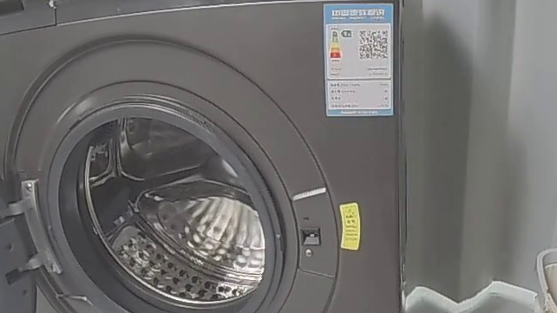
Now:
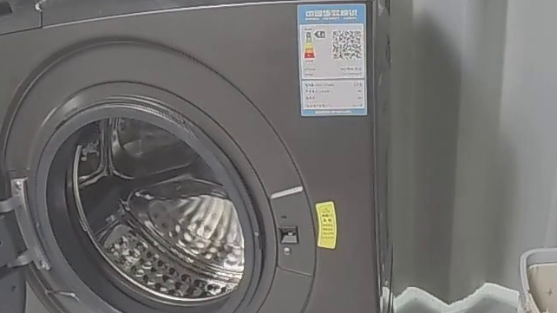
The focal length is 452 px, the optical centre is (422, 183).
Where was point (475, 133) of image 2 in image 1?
[484, 134]
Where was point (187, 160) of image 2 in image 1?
[199, 161]
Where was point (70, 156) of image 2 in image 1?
[82, 157]
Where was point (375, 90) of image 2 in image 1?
[399, 90]
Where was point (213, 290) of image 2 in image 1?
[225, 293]
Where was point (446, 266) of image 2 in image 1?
[456, 266]
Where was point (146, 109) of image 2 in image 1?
[164, 109]
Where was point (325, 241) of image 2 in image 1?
[349, 242]
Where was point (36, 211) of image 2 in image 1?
[48, 213]
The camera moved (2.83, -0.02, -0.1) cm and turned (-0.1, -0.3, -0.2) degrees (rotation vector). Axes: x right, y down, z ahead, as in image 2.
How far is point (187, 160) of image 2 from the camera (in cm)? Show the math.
In image 1: (199, 161)
Lens distortion: too large to triangulate
Depth ≈ 76.5 cm
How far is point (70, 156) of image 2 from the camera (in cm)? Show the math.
In image 1: (82, 157)
Lens distortion: too large to triangulate
Depth ≈ 51.8 cm
